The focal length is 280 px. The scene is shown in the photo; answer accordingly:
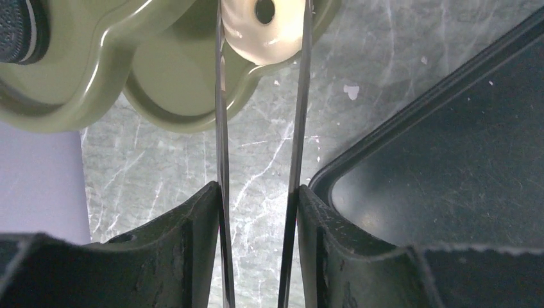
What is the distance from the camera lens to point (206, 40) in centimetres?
24.4

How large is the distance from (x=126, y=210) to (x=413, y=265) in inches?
14.75

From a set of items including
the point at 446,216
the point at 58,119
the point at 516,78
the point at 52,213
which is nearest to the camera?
the point at 58,119

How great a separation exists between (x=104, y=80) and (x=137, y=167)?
21.5 centimetres

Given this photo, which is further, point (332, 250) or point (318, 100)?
point (318, 100)

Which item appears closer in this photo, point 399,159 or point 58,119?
point 58,119

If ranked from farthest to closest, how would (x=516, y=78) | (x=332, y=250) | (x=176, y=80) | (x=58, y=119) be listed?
(x=176, y=80)
(x=516, y=78)
(x=58, y=119)
(x=332, y=250)

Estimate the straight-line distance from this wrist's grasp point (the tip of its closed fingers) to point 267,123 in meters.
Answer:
0.111

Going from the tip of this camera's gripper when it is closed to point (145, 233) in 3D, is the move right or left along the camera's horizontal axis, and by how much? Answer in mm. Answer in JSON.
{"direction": "left", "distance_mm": 31}

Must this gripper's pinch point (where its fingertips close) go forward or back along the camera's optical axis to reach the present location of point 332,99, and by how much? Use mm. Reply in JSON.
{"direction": "forward", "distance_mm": 75}

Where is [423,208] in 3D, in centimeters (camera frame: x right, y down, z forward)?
(11.9, 4.1, 21.6)

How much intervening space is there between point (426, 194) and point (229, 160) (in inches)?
6.86

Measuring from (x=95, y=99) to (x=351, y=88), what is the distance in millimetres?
172

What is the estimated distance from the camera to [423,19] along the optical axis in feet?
0.622

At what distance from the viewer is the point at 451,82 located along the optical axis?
0.171 meters

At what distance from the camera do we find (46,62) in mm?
149

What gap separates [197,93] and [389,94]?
166mm

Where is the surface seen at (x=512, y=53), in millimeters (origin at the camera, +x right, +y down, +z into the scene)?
(153, -65, 173)

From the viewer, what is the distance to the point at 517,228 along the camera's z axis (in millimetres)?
195

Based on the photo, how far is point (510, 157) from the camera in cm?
18.7

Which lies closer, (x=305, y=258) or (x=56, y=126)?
(x=305, y=258)

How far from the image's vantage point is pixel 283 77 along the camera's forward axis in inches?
9.27

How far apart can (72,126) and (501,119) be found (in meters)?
0.264

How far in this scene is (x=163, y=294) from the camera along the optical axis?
0.067 metres

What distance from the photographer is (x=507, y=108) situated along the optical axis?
182mm

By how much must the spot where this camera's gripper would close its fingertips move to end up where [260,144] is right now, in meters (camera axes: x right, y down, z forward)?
(-0.004, -0.028, 0.108)

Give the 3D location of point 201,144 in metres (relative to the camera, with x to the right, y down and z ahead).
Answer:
(-0.071, -0.012, 0.282)
